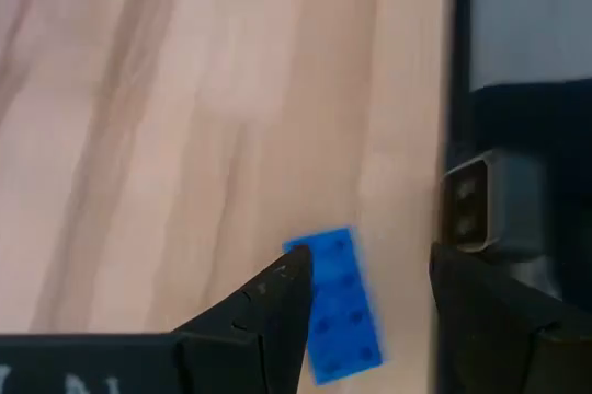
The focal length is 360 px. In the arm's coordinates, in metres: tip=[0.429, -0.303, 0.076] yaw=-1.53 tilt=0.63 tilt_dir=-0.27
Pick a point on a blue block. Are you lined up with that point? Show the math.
Blue block: at (342, 340)
Spot straight below the gripper: (336, 269)
Offset right in the image ~ 0.003 m
Offset up in the image ~ -0.030 m
Image right, in the arm's axes = (cos(yaw), sin(yaw)) = (cos(-1.53), sin(-1.53)) = (0.041, -0.999)
Image up, in the arm's axes = (-sin(yaw), cos(yaw)) = (0.999, 0.041)
Move = offset right * image right + offset up * image up = 0.003 * (0.041, -0.999) + (-0.030) * (0.999, 0.041) = (-0.030, -0.004) m
New position = tip + move = (0.429, -0.303) + (-0.030, -0.004) = (0.399, -0.307) m
Distance to move = sqrt((-0.030)**2 + (-0.004)**2) = 0.030 m
Lined up (within 0.02 m)? 0.030 >= 0.02, so no
